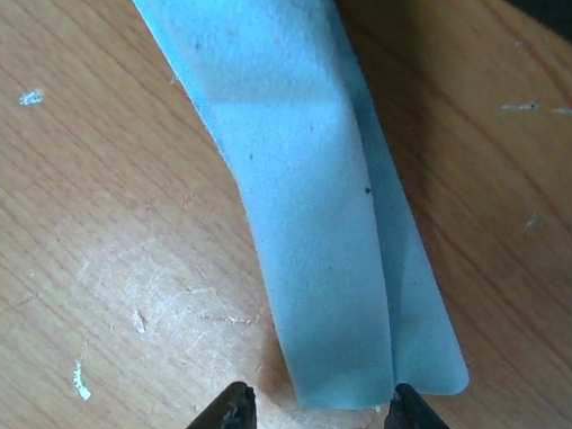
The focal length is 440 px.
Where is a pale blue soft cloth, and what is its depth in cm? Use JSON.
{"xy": [259, 51], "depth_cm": 7.0}
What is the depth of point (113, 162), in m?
0.099
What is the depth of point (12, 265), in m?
0.107
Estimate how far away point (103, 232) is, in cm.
10.2
